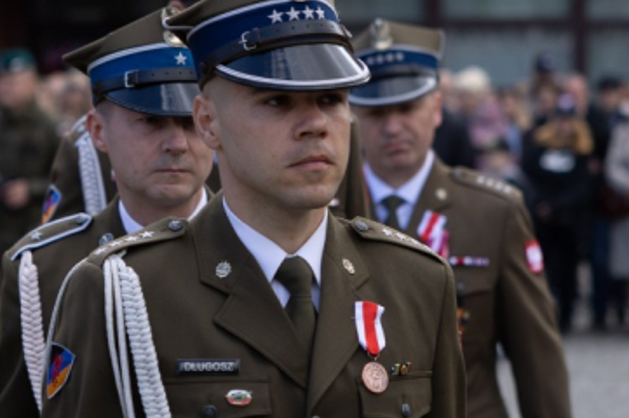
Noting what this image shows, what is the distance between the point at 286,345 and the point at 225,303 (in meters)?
0.13

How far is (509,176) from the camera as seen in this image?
47.9 feet

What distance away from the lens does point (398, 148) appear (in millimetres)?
5619

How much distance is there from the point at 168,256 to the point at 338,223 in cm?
34

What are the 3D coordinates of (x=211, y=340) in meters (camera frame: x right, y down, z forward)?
(-0.17, 0.22, 3.32)

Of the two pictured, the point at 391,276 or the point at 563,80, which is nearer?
the point at 391,276

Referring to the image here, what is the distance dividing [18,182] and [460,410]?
27.1 feet

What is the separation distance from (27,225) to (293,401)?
27.7 ft

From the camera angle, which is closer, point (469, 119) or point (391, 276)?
point (391, 276)

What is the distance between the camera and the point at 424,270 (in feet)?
11.7

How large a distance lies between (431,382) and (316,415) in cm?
28

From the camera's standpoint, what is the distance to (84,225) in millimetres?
4459

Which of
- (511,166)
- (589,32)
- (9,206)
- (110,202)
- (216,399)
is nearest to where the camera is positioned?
(216,399)

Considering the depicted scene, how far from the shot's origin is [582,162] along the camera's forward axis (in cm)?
1485

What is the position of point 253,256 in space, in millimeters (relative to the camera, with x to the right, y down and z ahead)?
(-105, 83, 3378)

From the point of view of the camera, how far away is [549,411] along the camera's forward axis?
519 centimetres

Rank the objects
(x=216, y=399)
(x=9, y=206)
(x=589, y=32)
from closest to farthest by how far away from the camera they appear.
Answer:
(x=216, y=399)
(x=9, y=206)
(x=589, y=32)

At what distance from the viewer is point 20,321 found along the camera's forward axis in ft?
13.8

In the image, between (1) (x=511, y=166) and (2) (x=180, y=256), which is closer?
(2) (x=180, y=256)

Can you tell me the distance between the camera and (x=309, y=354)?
3.35 metres

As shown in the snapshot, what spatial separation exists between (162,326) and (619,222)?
12078 millimetres

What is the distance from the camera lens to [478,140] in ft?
53.0

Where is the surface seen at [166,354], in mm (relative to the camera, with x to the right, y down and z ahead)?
(-251, 246, 3307)
